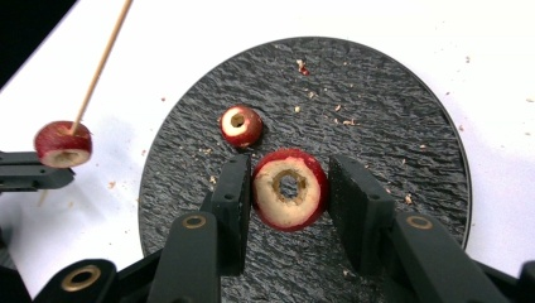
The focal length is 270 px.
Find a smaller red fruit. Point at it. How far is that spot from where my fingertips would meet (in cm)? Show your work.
Where the fingertips would meet: at (288, 167), depth ≈ 11.2 cm
Smaller red fruit: at (240, 123), depth ≈ 20.2 cm
Ahead = object depth − fingertip depth = 20.2 − 11.2 = 9.0 cm
Right of the fingertips ≈ -2.8 cm
Down from the fingertips ≈ -2.7 cm
Distance = √(ahead² + right² + down²) = √(9.0² + (-2.8)² + (-2.7)²) = 9.8 cm
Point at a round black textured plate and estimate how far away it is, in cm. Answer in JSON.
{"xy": [372, 116], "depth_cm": 17.2}
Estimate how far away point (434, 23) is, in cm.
19.2
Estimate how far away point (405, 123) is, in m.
0.16
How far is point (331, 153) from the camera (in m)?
0.18
